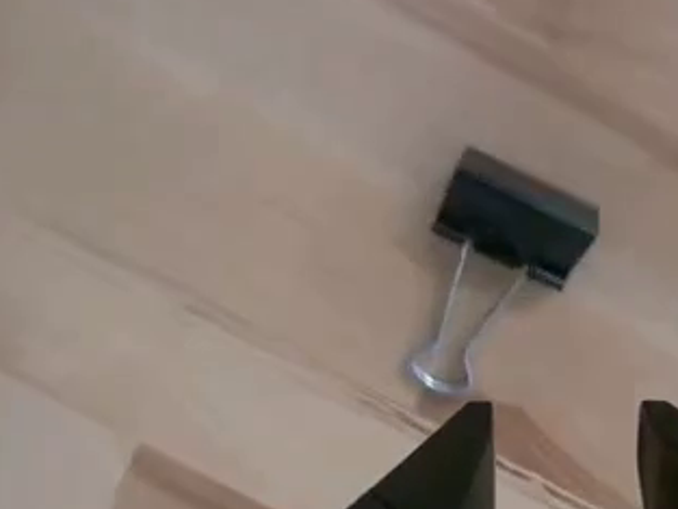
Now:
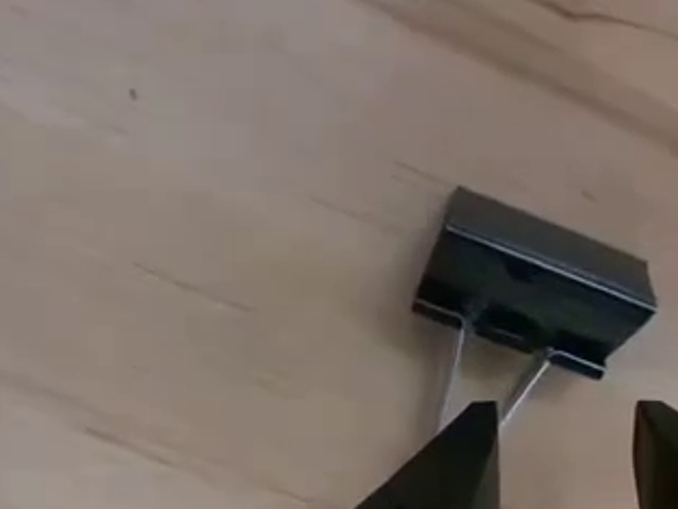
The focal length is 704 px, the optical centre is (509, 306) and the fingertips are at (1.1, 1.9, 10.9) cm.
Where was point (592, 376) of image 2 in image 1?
[556, 288]
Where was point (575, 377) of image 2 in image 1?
[544, 290]
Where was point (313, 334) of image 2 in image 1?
[357, 246]
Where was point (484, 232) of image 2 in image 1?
[489, 181]
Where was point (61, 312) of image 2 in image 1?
[182, 217]
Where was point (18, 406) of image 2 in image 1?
[140, 285]
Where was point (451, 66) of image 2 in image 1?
[472, 64]
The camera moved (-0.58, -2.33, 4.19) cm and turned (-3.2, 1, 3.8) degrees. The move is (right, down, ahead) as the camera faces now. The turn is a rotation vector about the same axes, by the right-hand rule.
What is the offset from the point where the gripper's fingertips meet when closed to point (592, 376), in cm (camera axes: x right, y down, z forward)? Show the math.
In image 1: (556, 288)
Lens distortion: small
Corrected for the turn = (556, 288) rotated by (3.2, -1, -3.8) degrees = (541, 246)
Parallax in y = 246 − 376 = -130 px
Pixels from centre = 246 − 306 = -60 px
Depth = (focal length × move down − pixels from centre × move ahead) / parallax = (704 × (-2.33) − (-60) × 4.19) / (-130) = (-1640.32 − (-251.4)) / (-130) = -1388.92 / (-130) = 10.7 cm
Right of the camera = (x − centre x) × depth / focal length = (592 − 509) × 10.7 / 704 = 1.3 cm
Down from the camera = (y − centre y) × depth / focal length = (376 − 306) × 10.7 / 704 = 1.1 cm
From the fingertips = (right, down, depth) − fingertips = (1.3, 1.1, 10.7) − (1.1, 1.9, 10.9) = (0.2, -0.8, -0.2) cm
Would the fingertips close on that exact spot? yes
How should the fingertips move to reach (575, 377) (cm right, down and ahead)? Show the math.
In image 1: (544, 290)
Lens distortion: small
Corrected for the turn = (544, 290) rotated by (3.2, -1, -3.8) degrees = (529, 249)
Parallax in y = 249 − 377 = -128 px
Pixels from centre = 249 − 306 = -57 px
Depth = (focal length × move down − pixels from centre × move ahead) / parallax = (704 × (-2.33) − (-57) × 4.19) / (-128) = (-1640.32 − (-238.83)) / (-128) = -1401.49 / (-128) = 10.9 cm
Right of the camera = (x − centre x) × depth / focal length = (575 − 509) × 10.9 / 704 = 1.0 cm
Down from the camera = (y − centre y) × depth / focal length = (377 − 306) × 10.9 / 704 = 1.1 cm
From the fingertips = (right, down, depth) − fingertips = (1.0, 1.1, 10.9) − (1.1, 1.9, 10.9) = (-0.1, -0.8, 0.0) cm
Would the fingertips close on that exact spot? yes
